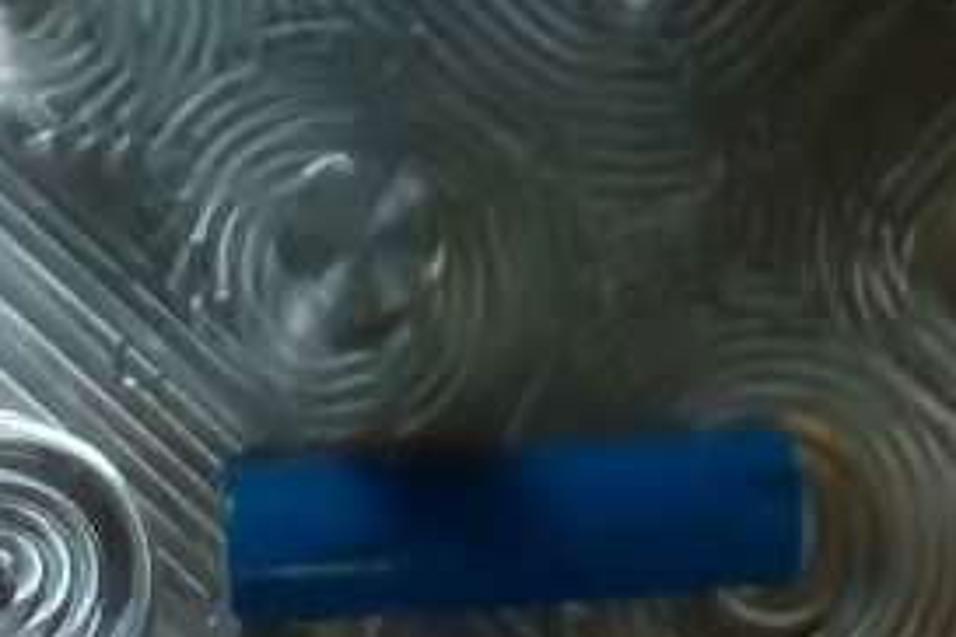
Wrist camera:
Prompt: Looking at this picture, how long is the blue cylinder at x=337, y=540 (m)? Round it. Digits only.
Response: 0.06

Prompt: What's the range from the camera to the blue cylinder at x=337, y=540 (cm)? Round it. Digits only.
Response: 23

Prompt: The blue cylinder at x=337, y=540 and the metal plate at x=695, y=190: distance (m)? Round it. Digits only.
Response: 0.06

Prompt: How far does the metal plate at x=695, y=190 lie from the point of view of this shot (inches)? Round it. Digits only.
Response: 10

